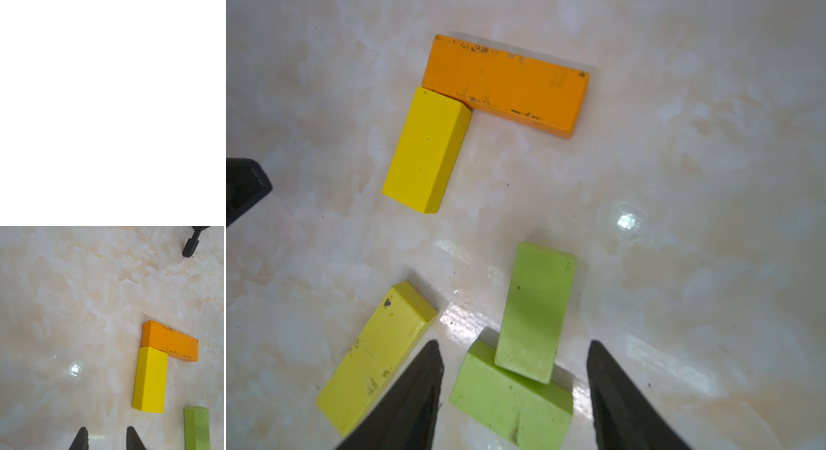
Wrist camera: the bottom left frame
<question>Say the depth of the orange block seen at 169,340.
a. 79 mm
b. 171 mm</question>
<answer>b. 171 mm</answer>
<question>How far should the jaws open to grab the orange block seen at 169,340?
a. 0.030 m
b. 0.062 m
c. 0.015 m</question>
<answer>a. 0.030 m</answer>
